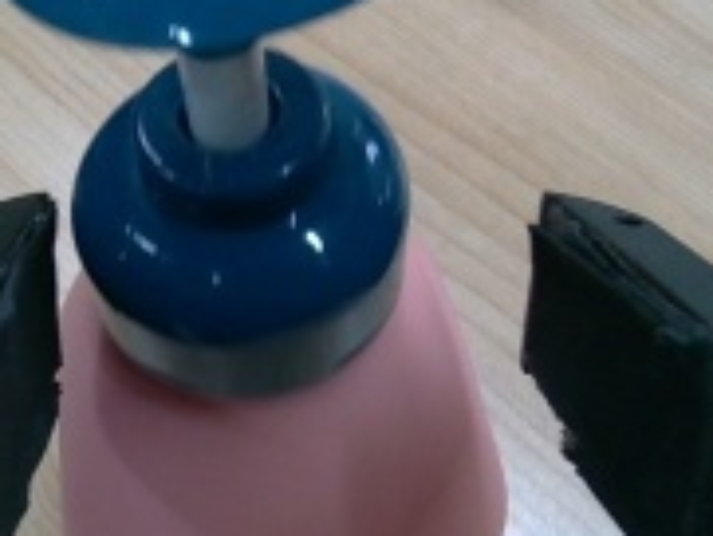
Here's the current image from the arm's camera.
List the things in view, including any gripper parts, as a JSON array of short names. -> ["pump bottle", "wood-grain surface", "left gripper finger", "right gripper finger"]
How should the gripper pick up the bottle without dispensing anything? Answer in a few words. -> Grip its sides, don't press the pump.
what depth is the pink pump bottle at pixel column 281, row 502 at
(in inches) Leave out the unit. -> 4.7
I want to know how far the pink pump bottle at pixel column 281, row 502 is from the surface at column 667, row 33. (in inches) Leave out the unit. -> 8.9
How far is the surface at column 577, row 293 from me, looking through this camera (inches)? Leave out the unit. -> 3.8
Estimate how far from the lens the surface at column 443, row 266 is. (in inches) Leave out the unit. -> 9.4
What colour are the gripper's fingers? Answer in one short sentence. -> The gripper's fingers are black.
